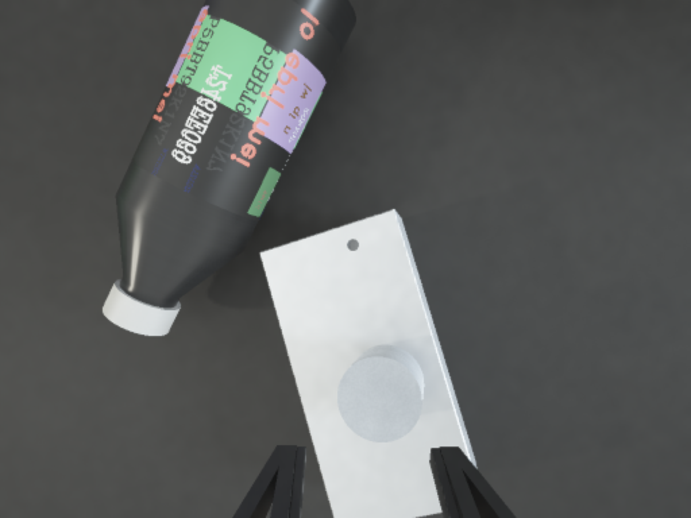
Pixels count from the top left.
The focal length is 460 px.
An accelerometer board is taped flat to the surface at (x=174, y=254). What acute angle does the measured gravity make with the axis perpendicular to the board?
About 43°.
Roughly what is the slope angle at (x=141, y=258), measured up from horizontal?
About 27°.
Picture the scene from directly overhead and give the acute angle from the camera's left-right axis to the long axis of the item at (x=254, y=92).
About 62°.
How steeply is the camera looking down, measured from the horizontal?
About 79°.
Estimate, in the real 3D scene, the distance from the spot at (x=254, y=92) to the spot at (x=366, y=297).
About 90 millimetres.
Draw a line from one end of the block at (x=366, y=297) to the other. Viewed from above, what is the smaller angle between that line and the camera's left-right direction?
About 73°.
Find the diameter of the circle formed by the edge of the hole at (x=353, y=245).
About 5 millimetres.
